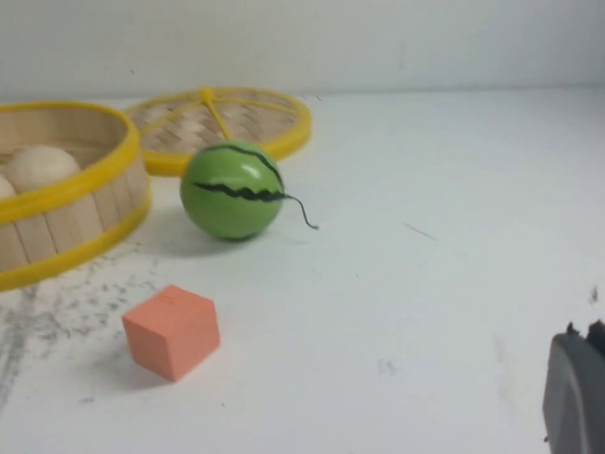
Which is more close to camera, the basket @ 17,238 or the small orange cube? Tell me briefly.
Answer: It looks like the small orange cube is nearer.
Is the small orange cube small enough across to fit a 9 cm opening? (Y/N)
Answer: Y
